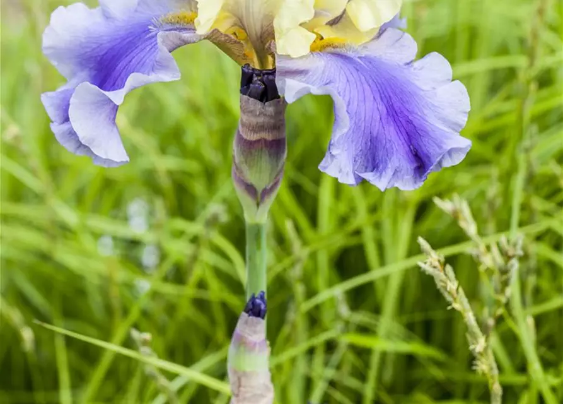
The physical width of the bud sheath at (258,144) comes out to 1.7 centimeters.
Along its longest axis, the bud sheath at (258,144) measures 5.0 centimeters.
